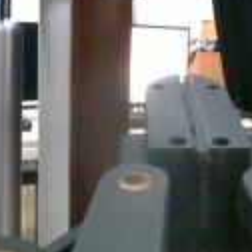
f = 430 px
Query: The point at (178, 28) is how far from the camera? (in centimetres)
Result: 181.7 centimetres
Query: The point at (95, 159) is how far from the camera? (in centimetres)
Result: 12.0 centimetres
Query: The point at (49, 178) is how far from the camera? (in centimetres)
Result: 16.5 centimetres
Query: The point at (156, 44) is how far from the camera? (in centimetres)
Result: 179.8 centimetres
Query: The point at (174, 67) is how far from the camera? (in centimetres)
Result: 185.0 centimetres
Query: The point at (49, 201) is how far from the camera? (in centimetres)
Result: 16.6 centimetres
